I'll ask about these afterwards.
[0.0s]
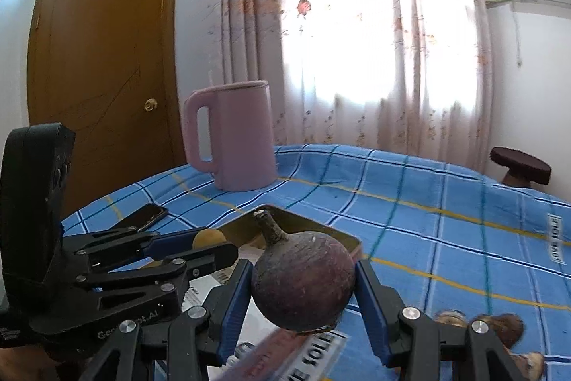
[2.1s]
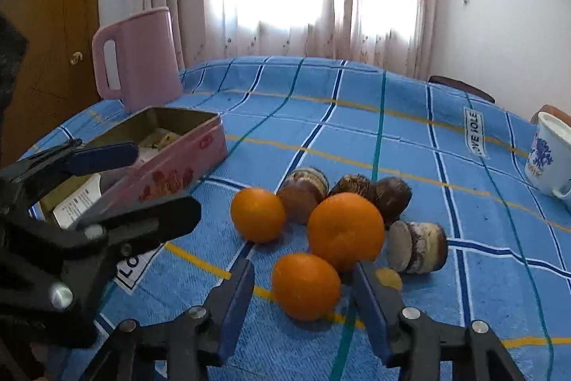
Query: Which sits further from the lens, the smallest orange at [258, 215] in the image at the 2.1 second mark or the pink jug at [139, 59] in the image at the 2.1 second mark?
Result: the pink jug
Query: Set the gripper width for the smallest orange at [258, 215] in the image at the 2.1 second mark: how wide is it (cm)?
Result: 3.8 cm
